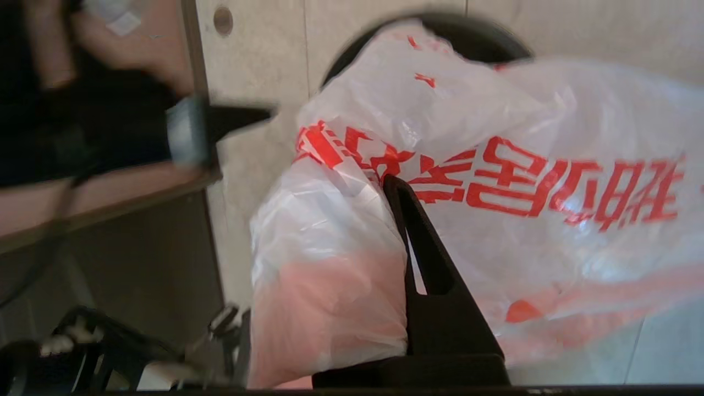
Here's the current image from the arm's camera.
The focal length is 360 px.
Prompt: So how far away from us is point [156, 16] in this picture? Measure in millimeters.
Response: Approximately 720 mm.

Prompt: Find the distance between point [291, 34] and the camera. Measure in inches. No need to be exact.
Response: 27 in, roughly.

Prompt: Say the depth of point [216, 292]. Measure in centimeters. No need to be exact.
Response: Close to 109 cm.

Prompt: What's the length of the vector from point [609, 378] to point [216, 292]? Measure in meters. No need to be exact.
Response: 0.99 m or so.

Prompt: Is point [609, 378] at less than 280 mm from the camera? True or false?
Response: false

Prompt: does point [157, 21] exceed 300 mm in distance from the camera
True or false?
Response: true

